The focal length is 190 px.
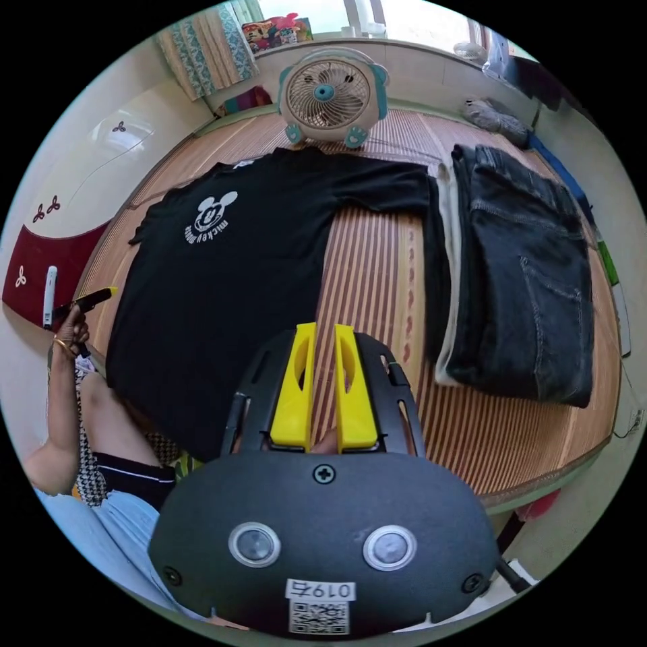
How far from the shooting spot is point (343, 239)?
30.0 centimetres

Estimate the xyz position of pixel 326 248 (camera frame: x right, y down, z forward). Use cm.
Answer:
(0.2, -13.3, 30.0)

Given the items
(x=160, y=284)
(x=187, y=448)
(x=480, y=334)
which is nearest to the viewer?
(x=480, y=334)

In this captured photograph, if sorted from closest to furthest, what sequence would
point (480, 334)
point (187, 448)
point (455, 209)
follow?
point (480, 334), point (455, 209), point (187, 448)

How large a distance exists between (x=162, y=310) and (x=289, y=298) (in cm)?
29.7

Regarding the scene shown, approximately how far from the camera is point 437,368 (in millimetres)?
191

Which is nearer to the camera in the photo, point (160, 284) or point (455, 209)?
point (455, 209)

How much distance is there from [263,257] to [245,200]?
0.200 metres

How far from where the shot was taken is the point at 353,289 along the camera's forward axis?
27.5 centimetres

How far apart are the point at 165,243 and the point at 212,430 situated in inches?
19.24

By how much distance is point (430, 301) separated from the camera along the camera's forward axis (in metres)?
0.250

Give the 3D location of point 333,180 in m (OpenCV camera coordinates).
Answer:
(0.017, -0.315, 0.334)

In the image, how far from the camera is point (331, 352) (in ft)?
0.836

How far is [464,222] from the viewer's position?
178 millimetres

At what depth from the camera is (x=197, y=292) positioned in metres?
0.306

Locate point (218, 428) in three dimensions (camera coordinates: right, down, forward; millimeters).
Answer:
(-171, 159, 247)

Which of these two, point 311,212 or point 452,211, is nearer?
point 452,211

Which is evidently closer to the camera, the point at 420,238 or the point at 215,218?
the point at 420,238

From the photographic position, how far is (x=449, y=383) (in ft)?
0.567

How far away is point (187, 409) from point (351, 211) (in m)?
0.469

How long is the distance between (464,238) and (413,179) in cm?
21.7

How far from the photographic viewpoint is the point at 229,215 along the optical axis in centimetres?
35.3

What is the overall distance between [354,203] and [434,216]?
152 millimetres
